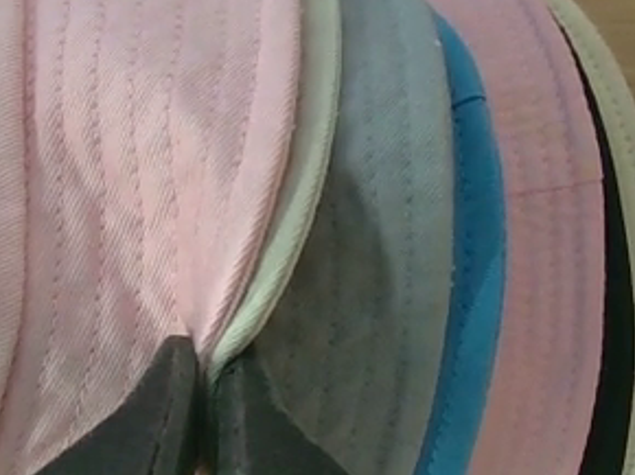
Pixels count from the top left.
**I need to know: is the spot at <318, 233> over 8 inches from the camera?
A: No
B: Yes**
A

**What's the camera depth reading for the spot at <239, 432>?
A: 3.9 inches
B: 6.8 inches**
A

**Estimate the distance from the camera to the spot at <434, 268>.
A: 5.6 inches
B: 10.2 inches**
A

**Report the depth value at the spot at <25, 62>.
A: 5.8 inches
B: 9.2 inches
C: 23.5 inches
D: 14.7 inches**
A

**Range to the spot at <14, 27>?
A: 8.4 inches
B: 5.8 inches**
B

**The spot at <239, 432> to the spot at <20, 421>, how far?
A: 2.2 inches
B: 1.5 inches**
A

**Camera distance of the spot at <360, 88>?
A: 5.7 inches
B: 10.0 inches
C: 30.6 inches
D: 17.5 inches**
A

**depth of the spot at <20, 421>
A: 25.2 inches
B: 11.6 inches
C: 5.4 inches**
C

